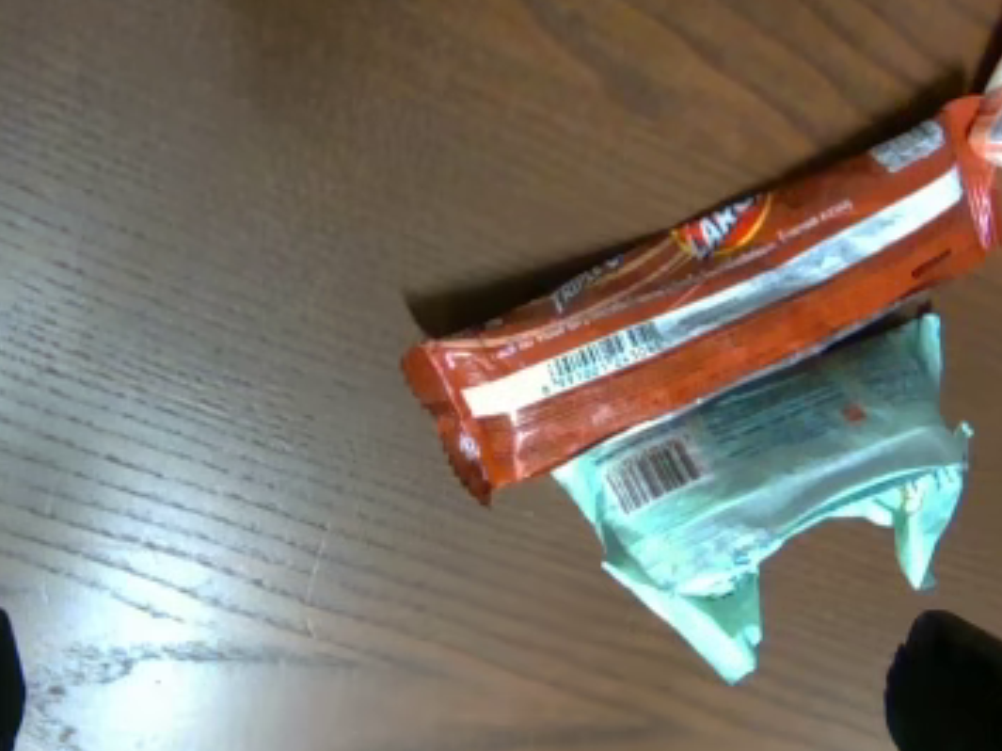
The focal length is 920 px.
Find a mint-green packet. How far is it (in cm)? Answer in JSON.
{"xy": [822, 444], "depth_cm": 24.4}
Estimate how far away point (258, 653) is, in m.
0.272
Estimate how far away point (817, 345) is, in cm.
24.5
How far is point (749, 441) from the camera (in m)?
0.248
